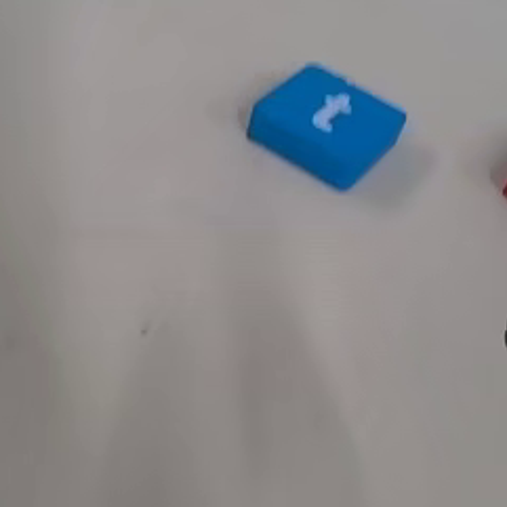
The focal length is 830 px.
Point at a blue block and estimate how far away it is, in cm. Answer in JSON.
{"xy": [322, 123], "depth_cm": 20.5}
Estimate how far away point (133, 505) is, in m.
0.141
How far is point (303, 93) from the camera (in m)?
0.211
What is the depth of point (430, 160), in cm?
21.2
